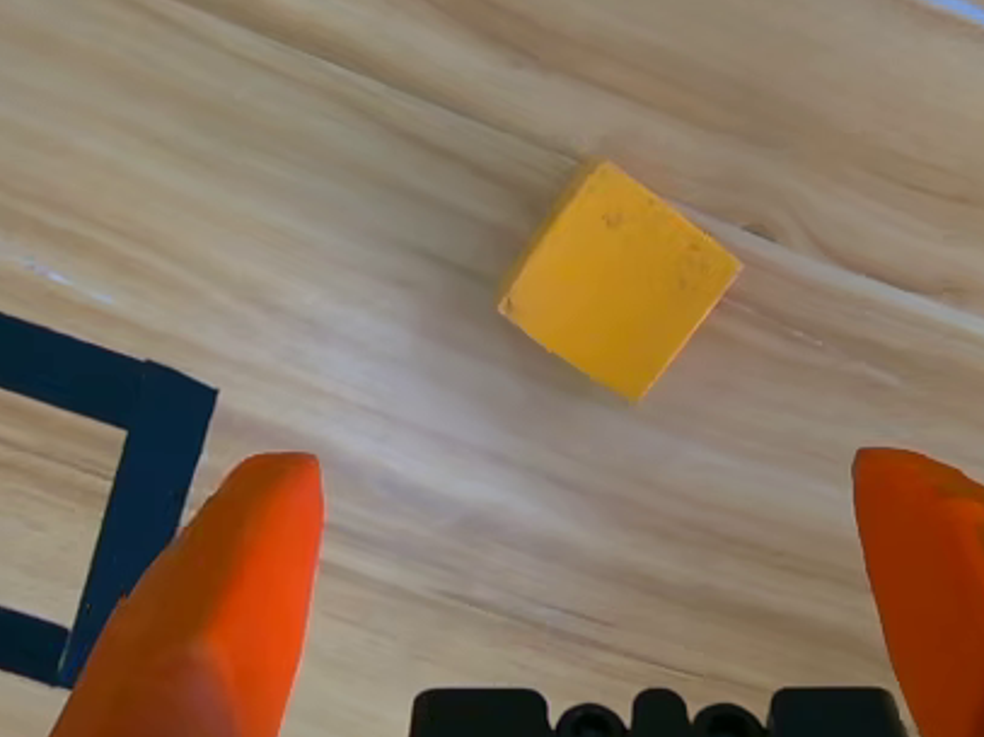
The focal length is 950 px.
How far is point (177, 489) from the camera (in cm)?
25.6
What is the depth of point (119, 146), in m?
0.23
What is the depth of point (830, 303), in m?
0.24
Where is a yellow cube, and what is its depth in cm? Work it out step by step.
Location: (620, 279)
Endpoints: (565, 359), (671, 203)
Size in the image = sqrt((671 - 565)^2 + (359 - 203)^2) = 189 px
Actual size: about 4.0 cm
Distance = focal length * actual size / size in the image = 950 * 4.0 / 189 = 20.1 cm
